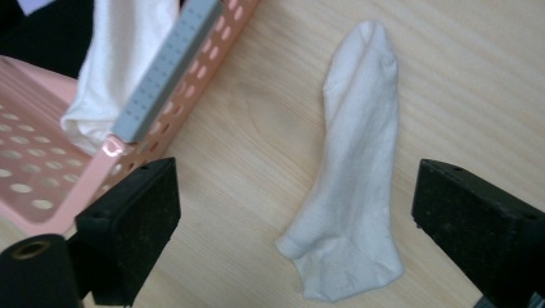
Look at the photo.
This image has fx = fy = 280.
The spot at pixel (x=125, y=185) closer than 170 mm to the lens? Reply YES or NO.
YES
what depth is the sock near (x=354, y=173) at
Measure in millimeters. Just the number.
187
